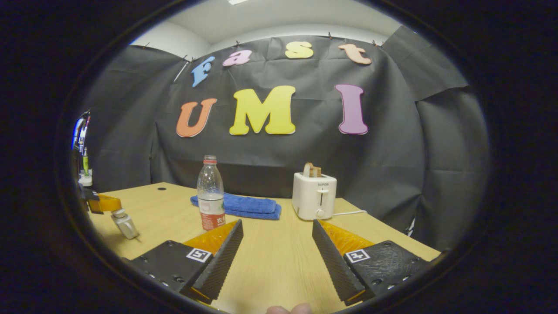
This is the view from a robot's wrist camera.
Q: Which is the more distant of the point at (337, 141) and the point at (204, 181)? Answer in JSON.
A: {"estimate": "point at (337, 141)"}
Q: Which is the more distant of the point at (233, 72) and the point at (349, 111)? Answer in JSON.
A: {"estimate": "point at (233, 72)"}
Q: distance from the point at (353, 67) to the point at (259, 204) (mm)? Answer in JSON.
A: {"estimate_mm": 1061}
Q: is the camera less than 910 mm away from the point at (369, 147)
Answer in JSON.
A: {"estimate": true}
Q: How far does the point at (353, 67) lie from the point of view of this shot (mm)? Answer in JSON.
A: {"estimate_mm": 617}
Q: What's the depth to the point at (259, 204) (mm)? Answer in JSON.
A: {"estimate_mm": 545}
